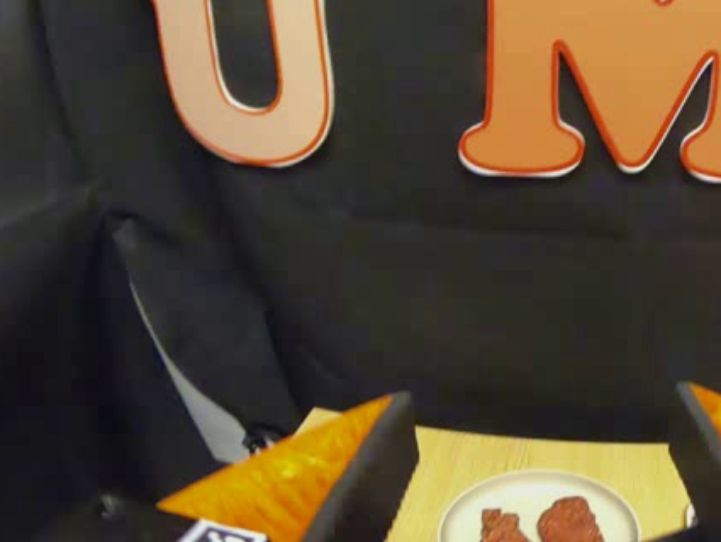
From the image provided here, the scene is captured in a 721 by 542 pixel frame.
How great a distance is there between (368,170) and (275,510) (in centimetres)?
53.7

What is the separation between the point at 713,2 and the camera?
1.123ft

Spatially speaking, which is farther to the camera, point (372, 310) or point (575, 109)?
point (372, 310)

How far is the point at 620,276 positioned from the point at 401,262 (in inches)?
10.25

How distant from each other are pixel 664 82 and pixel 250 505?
1.602 ft

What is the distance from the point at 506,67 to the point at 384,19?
0.142 metres

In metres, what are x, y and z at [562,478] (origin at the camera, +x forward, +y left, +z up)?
(0.569, -0.214, -0.286)

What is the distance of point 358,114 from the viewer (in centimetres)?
57.6

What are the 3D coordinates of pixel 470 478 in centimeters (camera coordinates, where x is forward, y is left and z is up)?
(62.9, -11.7, -29.7)

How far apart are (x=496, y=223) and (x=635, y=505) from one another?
0.408 m

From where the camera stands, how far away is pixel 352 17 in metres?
0.514

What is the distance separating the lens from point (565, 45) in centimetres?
42.8

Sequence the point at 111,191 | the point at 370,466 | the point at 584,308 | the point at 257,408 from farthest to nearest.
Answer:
the point at 257,408, the point at 111,191, the point at 584,308, the point at 370,466

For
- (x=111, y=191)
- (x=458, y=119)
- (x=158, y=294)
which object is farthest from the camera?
(x=158, y=294)

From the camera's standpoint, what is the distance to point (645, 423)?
2.114 ft

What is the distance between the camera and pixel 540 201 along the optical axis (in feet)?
1.751

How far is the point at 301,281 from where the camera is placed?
2.553ft

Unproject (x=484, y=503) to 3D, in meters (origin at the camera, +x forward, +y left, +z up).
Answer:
(0.568, -0.119, -0.309)

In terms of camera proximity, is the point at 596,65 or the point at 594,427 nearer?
the point at 596,65

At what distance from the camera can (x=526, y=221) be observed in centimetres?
55.4

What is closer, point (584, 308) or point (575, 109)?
point (575, 109)

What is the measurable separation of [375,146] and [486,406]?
1.429 ft

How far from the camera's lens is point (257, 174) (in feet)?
2.305
